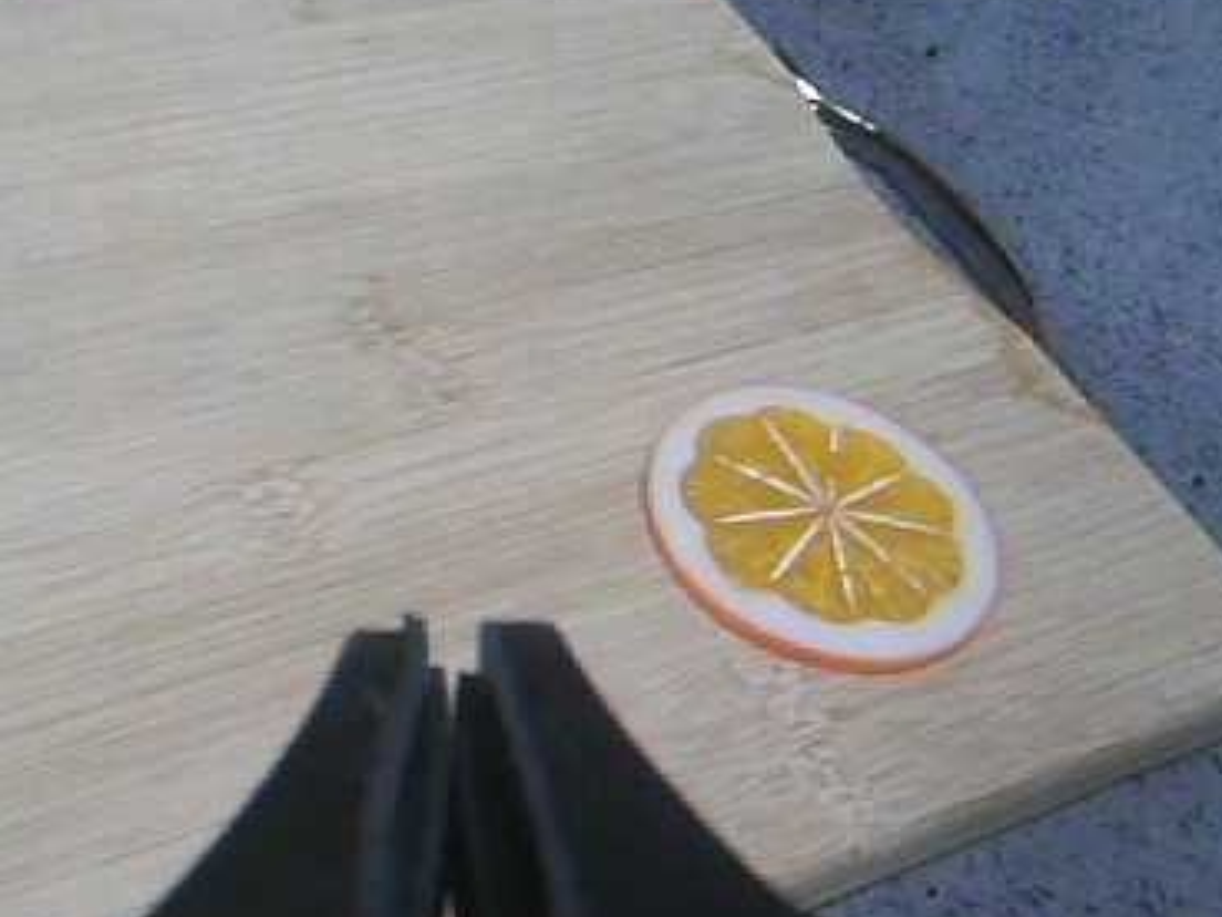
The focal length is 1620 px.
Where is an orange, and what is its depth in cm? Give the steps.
Position in the image: (805, 513)
Edge pixels: (657, 446), (984, 610)
Span in pixels = √((984 - 657)² + (610 - 446)²) = 366 px
Real span ≈ 5.8 cm
Distance from the camera = focal length · real span / span in pixels = 1620 · 5.8 / 366 = 25.7 cm
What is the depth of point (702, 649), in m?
0.253
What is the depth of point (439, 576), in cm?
25.6
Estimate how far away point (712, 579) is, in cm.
25.8
